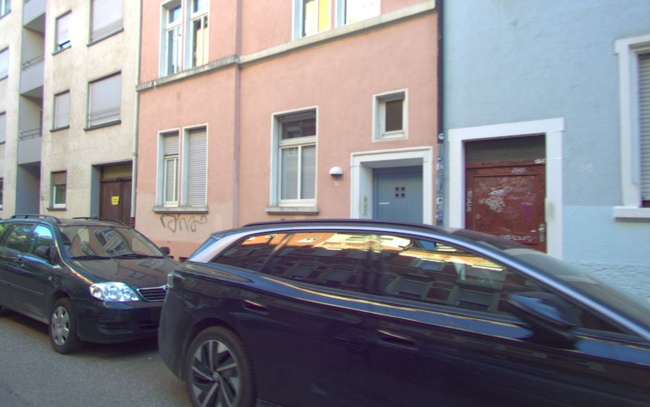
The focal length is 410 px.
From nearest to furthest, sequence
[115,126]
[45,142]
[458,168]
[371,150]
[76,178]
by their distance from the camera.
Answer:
1. [458,168]
2. [371,150]
3. [115,126]
4. [76,178]
5. [45,142]

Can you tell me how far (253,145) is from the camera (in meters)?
8.91

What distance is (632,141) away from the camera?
535cm

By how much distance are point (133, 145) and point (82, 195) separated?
3.32 metres

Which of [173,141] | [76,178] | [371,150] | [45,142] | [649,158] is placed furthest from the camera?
[45,142]

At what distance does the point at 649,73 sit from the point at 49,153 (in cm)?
1676

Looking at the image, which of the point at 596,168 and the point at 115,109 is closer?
the point at 596,168

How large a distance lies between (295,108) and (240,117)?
61.6 inches

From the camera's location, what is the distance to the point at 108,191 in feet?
41.9

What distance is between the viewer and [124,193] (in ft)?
40.4

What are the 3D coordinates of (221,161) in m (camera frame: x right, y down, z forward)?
(-2.34, -0.93, 9.24)

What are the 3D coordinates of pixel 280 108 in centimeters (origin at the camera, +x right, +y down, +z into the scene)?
(-94, -193, 855)

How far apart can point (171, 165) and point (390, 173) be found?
6.18 metres

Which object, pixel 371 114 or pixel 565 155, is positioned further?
pixel 371 114

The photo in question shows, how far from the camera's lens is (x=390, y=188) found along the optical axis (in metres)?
7.57

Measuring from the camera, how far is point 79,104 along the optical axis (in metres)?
13.4

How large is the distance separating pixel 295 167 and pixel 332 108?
5.00ft

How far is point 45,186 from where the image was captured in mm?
14555

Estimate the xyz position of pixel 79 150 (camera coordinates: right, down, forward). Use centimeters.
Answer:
(-814, -172, 1330)

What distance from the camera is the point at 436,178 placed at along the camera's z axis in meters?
6.69

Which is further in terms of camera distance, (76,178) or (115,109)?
(76,178)

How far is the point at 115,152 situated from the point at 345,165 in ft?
26.2

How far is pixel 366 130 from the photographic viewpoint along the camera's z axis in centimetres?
738
